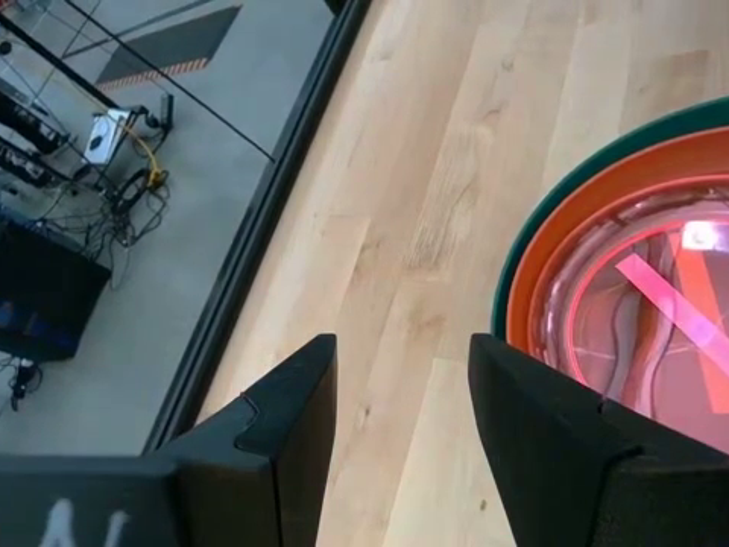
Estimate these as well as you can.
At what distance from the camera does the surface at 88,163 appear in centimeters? Roughly 293.9cm.
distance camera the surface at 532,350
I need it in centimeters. Roughly 26.7cm.
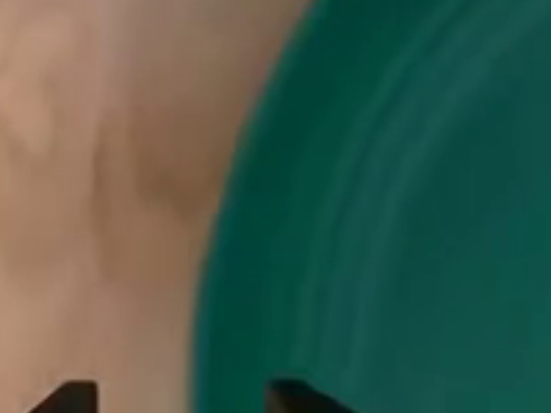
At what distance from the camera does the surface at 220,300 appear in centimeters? Roughly 15.9cm.
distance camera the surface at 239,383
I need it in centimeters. Roughly 16.3cm.
